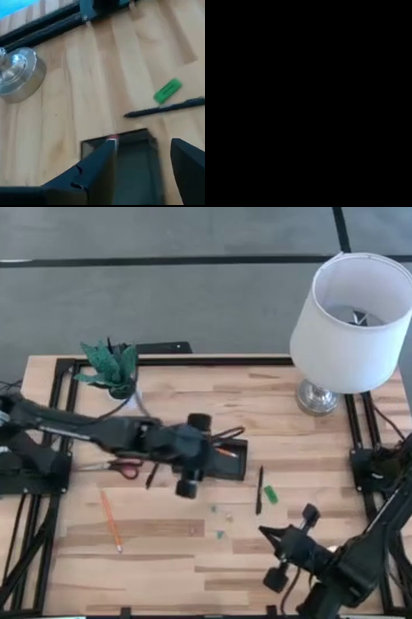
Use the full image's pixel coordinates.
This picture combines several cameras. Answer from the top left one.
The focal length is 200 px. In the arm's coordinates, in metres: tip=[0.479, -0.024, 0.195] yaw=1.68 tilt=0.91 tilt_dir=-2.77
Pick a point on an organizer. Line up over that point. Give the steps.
Organizer: at (134, 181)
Where the gripper would land: (180, 197)
Offset right in the picture ≈ -0.062 m
Offset up in the picture ≈ 0.023 m
Picture right, in the arm's axes = (cos(yaw), sin(yaw)) = (cos(1.68), sin(1.68)) = (-0.109, 0.994)
Picture up, in the arm's axes = (-sin(yaw), cos(yaw)) = (-0.994, -0.109)
Move = offset right × picture right + offset up × picture up = -0.062 × (-0.109, 0.994) + 0.023 × (-0.994, -0.109) = (-0.016, -0.064) m
Goal = tip + move = (0.479, -0.024) + (-0.016, -0.064) = (0.463, -0.088) m
Length of the move = √((-0.016)² + (-0.064)²) = 0.066 m
Lined up to begin with (within 0.02 m)? 0.066 ≥ 0.02, so no
